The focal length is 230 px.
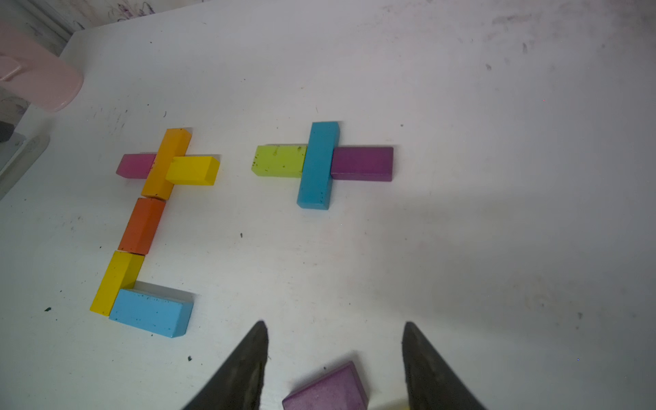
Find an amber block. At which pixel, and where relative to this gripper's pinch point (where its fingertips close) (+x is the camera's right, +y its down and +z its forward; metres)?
(166,164), offset (-0.206, -0.097, 0.195)

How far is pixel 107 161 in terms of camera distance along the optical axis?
34.3cm

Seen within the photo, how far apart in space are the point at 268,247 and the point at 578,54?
352 mm

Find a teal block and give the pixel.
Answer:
(317, 165)

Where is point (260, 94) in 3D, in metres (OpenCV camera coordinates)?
(-0.094, -0.138, 0.312)

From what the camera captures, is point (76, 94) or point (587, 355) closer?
point (587, 355)

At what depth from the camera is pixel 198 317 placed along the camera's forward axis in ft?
0.747

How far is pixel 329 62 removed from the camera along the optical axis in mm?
301

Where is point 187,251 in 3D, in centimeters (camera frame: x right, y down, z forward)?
(-15.8, 5.0, 25.6)

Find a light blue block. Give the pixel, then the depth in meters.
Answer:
[151,312], 0.226 meters

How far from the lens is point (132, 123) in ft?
1.183

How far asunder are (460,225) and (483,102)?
124 mm

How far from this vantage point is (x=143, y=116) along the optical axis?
1.178ft

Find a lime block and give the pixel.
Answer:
[278, 160]

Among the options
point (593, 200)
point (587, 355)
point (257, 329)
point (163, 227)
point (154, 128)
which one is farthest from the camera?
point (154, 128)

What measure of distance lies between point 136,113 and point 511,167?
506 mm

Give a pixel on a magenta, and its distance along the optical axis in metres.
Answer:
(134,165), 0.305 metres

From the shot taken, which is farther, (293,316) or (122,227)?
(122,227)

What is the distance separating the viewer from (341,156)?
0.232m

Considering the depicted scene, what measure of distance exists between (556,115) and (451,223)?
0.446ft

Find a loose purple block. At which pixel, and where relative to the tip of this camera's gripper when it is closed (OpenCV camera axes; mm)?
(327,388), offset (-2, 77, 74)

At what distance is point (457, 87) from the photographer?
243 millimetres

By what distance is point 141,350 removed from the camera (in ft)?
0.758
